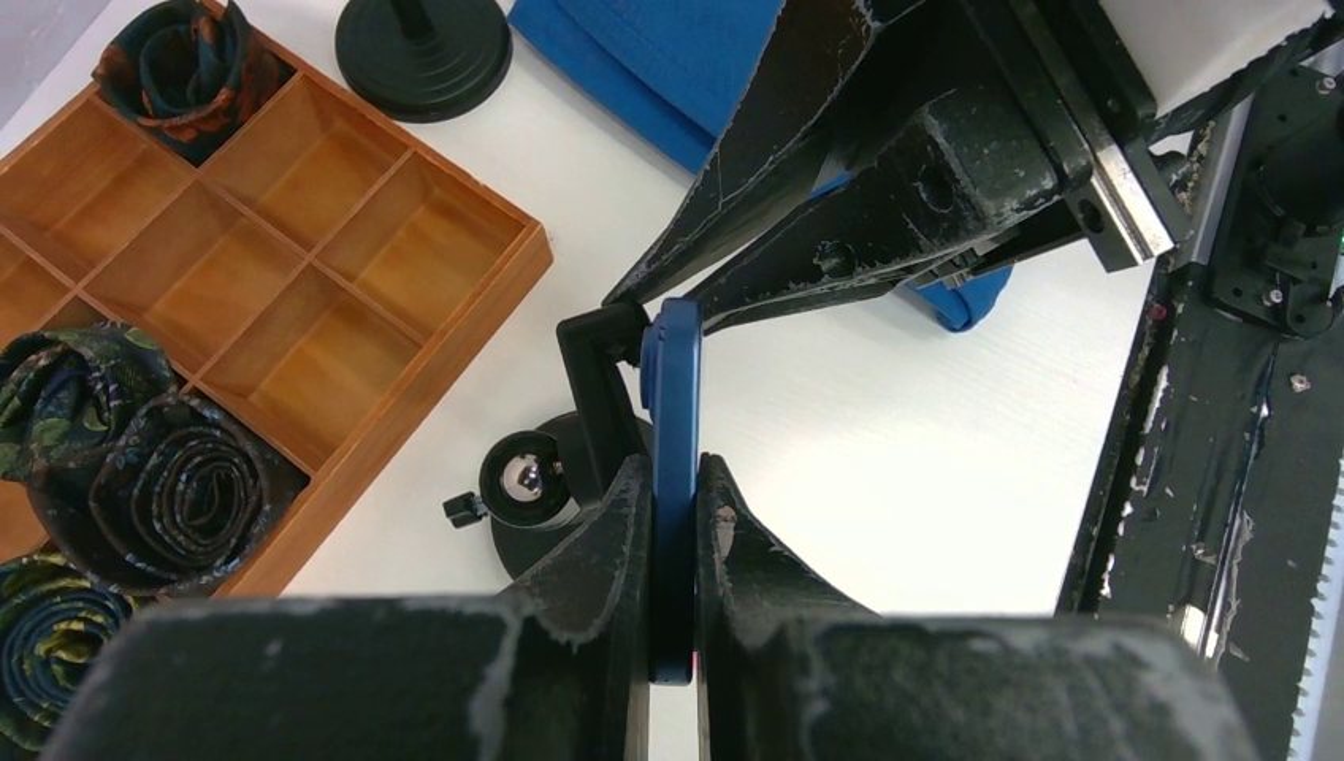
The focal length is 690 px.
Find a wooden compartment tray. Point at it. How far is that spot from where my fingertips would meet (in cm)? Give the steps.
Where the fingertips would meet: pixel (674, 469), depth ≈ 14.9 cm
Wooden compartment tray: pixel (319, 265), depth ≈ 36.2 cm
Ahead = object depth − fingertip depth = 36.2 − 14.9 = 21.3 cm
Right of the fingertips ≈ -19.1 cm
Down from the fingertips ≈ -8.1 cm
Total distance = √(ahead² + right² + down²) = √(21.3² + (-19.1)² + (-8.1)²) = 29.7 cm
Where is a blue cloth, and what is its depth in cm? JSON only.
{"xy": [660, 56], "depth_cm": 41.6}
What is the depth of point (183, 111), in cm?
36.2
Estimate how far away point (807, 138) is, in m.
0.132
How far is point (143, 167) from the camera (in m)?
0.420
